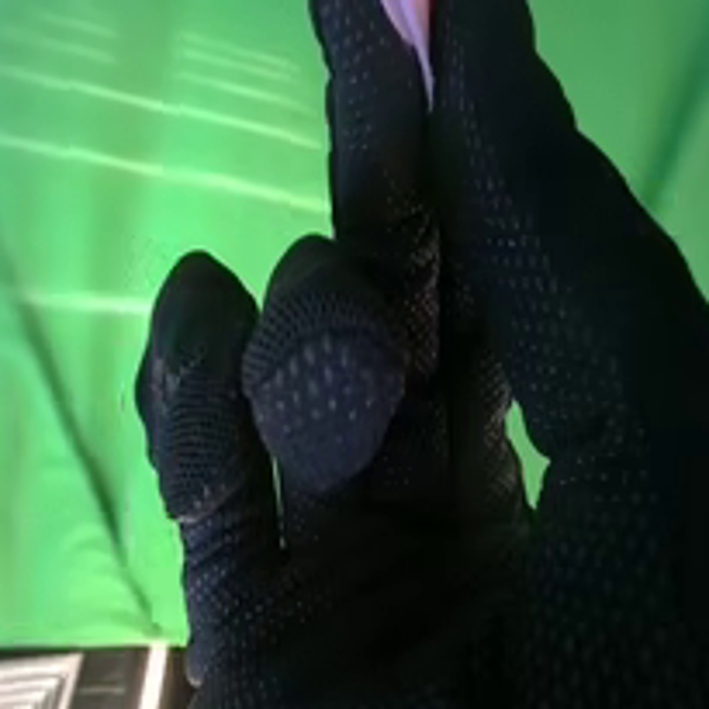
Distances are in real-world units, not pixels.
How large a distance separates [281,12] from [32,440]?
62.2cm

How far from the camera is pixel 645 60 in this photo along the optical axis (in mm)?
641

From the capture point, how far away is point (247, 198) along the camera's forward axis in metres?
0.659

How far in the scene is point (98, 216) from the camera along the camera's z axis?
2.040 ft

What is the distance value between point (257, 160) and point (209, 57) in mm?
112

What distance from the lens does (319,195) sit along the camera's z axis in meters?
0.686

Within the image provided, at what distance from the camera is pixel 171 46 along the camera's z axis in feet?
1.908

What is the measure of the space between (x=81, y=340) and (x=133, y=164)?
0.675 feet

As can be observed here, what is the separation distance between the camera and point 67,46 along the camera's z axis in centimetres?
56.0

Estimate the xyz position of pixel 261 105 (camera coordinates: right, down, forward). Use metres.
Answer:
(-0.151, -0.227, 0.625)

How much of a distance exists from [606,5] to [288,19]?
49.7 cm

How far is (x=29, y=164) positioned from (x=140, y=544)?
1.443 feet

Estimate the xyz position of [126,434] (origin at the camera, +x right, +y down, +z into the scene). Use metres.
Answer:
(-0.430, 0.084, 0.727)

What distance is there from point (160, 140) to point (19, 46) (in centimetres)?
19.3

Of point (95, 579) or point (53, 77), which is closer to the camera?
point (53, 77)

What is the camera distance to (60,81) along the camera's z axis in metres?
0.571

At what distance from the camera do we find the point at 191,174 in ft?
2.078

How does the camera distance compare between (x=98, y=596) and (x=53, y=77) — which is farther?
(x=98, y=596)

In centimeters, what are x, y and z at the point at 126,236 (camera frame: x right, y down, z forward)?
(-37.9, -11.0, 63.8)

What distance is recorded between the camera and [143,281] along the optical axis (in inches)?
26.08
